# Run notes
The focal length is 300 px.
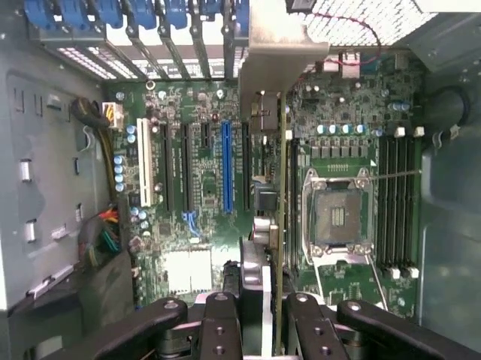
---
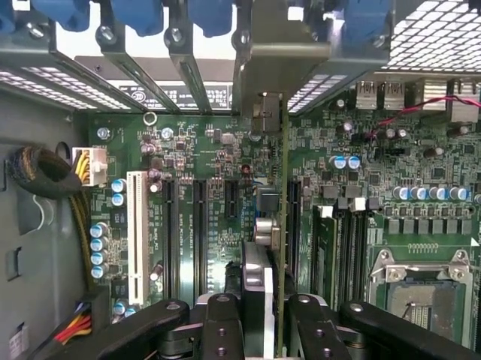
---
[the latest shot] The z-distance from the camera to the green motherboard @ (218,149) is 20 cm.
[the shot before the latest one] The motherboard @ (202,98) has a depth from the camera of 30 cm.
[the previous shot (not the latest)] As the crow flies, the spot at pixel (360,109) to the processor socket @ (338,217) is 12 cm.
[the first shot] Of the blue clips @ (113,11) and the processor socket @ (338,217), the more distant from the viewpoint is the processor socket.
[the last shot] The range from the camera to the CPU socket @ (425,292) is 21 cm.
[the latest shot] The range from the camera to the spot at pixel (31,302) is 15 cm.
